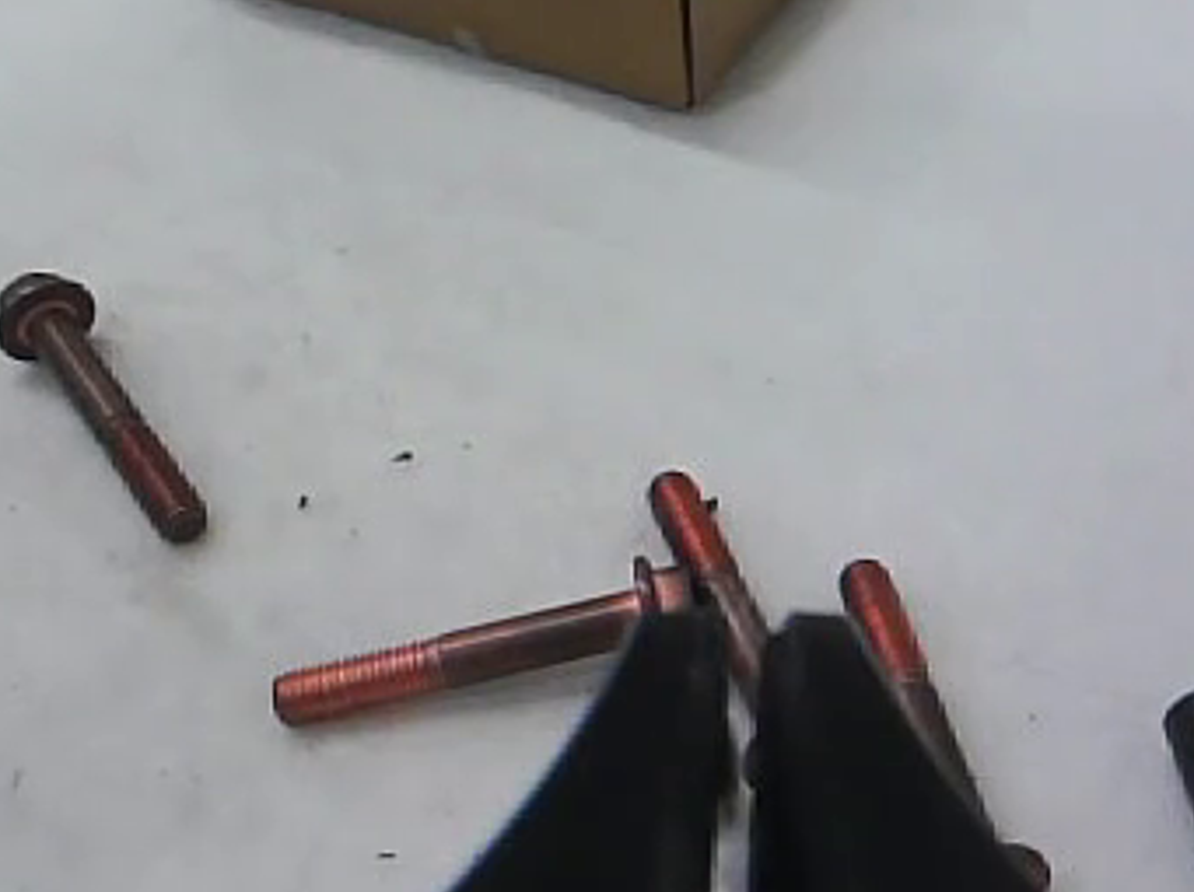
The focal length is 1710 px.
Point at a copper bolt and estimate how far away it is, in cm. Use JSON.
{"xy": [589, 627], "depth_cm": 30.1}
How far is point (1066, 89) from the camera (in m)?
0.419
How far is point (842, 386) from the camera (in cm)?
35.1
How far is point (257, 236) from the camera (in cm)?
39.0
